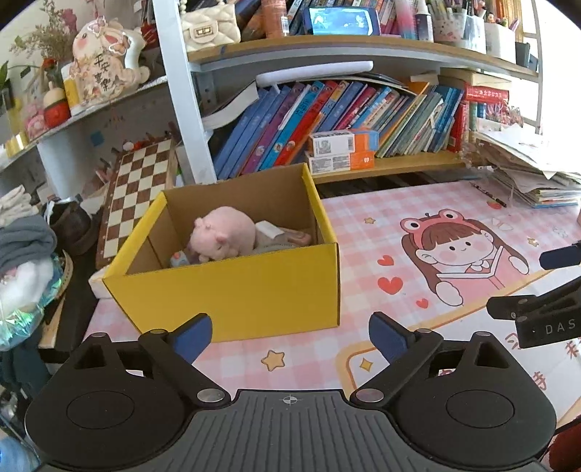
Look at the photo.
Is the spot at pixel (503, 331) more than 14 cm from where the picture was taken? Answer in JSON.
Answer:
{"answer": true}
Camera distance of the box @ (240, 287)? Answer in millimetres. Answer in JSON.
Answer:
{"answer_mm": 246}
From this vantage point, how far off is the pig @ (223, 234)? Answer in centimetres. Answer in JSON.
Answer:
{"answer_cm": 33.5}
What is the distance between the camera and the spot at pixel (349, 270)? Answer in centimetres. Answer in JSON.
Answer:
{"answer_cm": 37.0}
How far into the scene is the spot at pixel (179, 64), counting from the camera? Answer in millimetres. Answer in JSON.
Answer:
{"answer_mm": 349}
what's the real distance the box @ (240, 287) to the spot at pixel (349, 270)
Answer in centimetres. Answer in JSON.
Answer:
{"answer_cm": 17.7}
